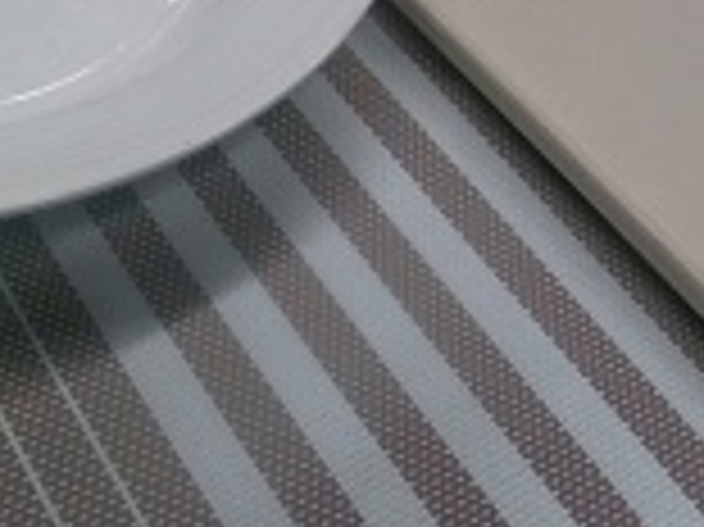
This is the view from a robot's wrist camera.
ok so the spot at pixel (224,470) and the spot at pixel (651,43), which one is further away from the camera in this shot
Farther: the spot at pixel (651,43)
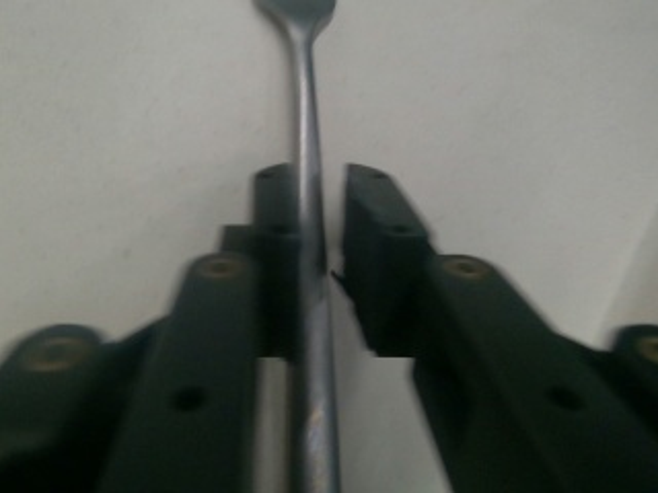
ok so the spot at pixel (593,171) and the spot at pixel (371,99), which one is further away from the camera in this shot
Farther: the spot at pixel (593,171)
